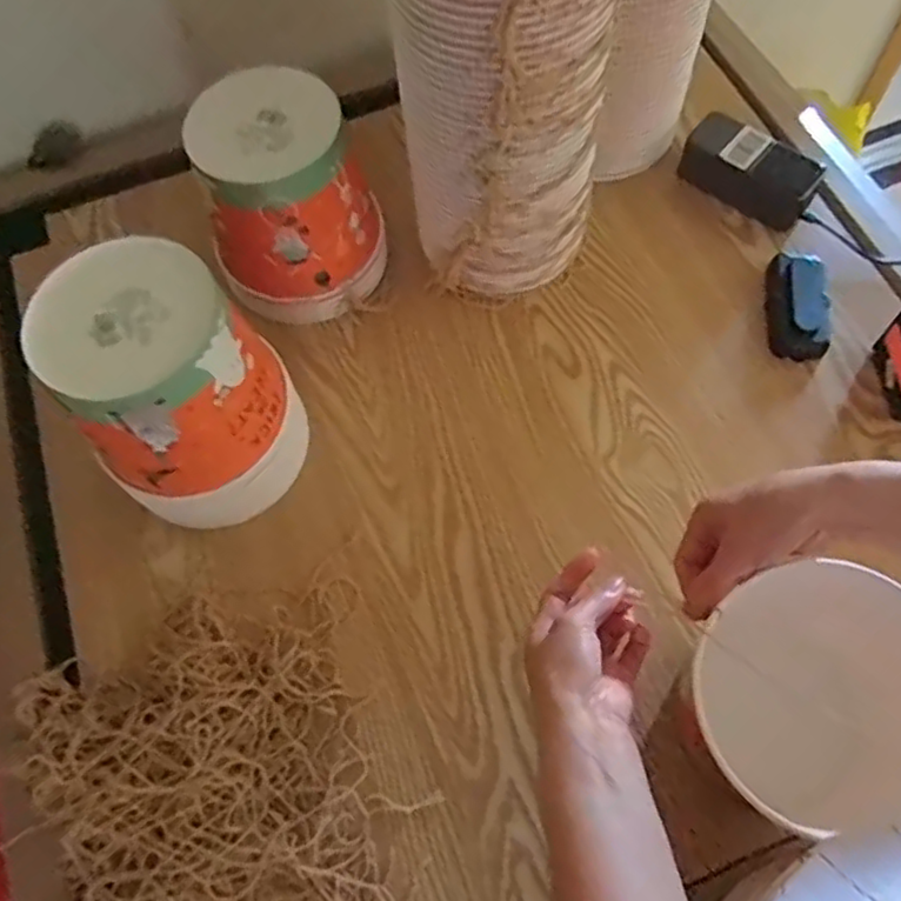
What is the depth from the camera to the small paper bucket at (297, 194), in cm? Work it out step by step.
Opposite edges: (243, 69), (328, 321)
Physical size across the view ≈ 24.1 cm
Apparent size = √((328 - 243)² + (321 - 69)²) = 266 px
Focal length ≈ 750 px
Depth = focal length · physical size / apparent size = 750 · 24.1 / 266 = 68.0 cm
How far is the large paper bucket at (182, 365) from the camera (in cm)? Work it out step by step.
Opposite edges: (76, 253), (266, 510)
Physical size across the view ≈ 24.9 cm
Apparent size = √((266 - 76)² + (510 - 253)²) = 320 px
Depth = focal length · physical size / apparent size = 750 · 24.9 / 320 = 58.4 cm
